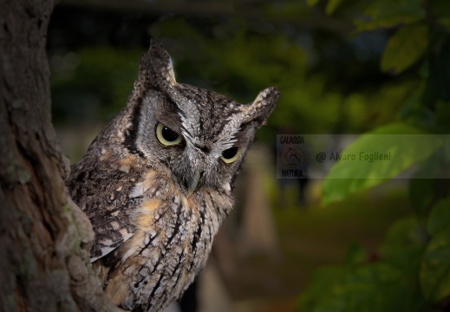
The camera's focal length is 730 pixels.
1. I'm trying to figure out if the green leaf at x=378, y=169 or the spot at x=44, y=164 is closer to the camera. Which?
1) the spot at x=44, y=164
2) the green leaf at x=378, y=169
1
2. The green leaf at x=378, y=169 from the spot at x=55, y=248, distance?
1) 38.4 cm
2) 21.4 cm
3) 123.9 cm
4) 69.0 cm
2
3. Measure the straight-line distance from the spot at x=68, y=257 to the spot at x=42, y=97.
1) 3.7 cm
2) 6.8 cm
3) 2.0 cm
2
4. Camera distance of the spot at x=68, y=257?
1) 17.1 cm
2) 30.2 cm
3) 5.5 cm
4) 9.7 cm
2
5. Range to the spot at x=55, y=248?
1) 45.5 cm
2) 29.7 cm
2
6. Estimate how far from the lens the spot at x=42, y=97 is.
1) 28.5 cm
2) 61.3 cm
1
